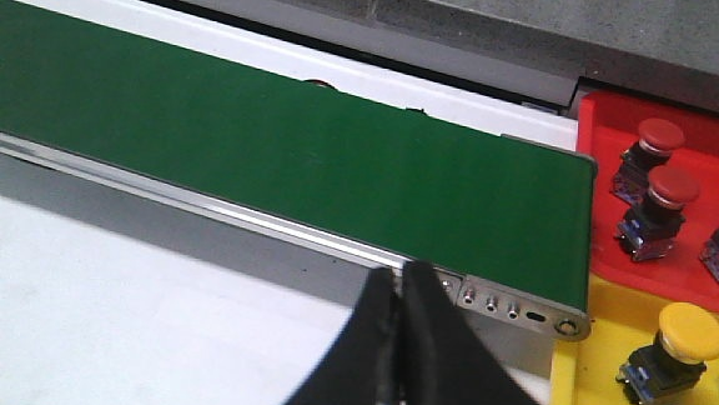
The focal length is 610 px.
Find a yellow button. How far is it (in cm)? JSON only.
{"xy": [694, 339], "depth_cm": 35.8}
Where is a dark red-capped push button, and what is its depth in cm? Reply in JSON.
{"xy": [662, 136], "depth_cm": 51.0}
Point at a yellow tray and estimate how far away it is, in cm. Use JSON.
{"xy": [589, 401], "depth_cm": 40.3}
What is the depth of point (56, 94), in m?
0.471
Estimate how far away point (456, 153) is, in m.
0.472
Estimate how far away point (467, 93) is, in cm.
66.5
